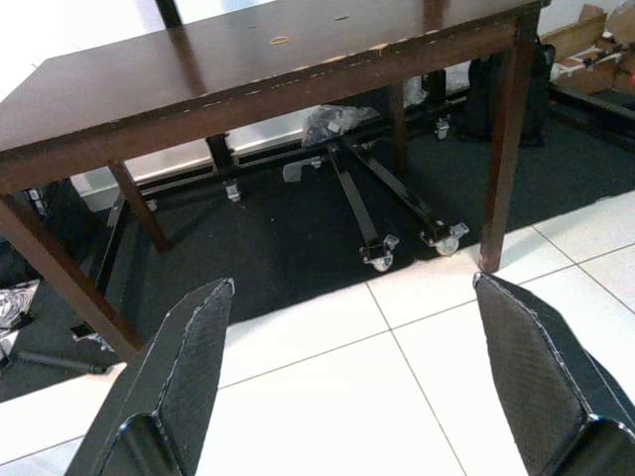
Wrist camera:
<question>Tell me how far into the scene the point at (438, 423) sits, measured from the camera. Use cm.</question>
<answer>75.5</answer>
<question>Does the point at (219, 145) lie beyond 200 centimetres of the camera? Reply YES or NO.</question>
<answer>NO</answer>
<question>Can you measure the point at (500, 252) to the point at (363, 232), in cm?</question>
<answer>33.4</answer>
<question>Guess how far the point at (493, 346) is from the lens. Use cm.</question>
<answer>10.2</answer>
